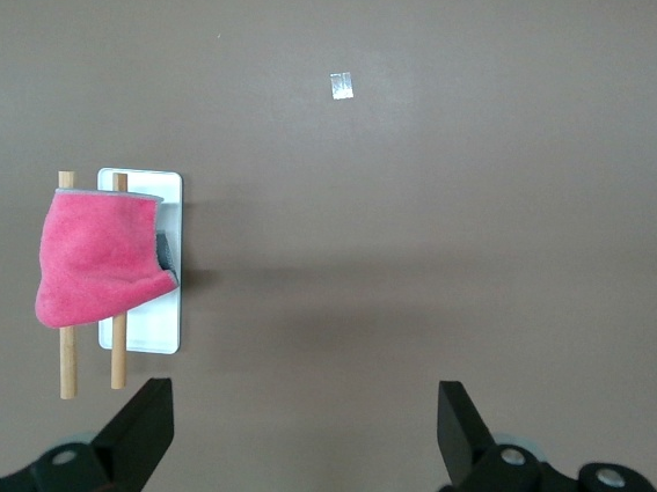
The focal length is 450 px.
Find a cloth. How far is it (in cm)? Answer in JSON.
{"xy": [102, 271], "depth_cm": 45.5}
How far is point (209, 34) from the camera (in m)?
0.546
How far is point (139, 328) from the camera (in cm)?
58.8
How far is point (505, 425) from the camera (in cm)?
59.9
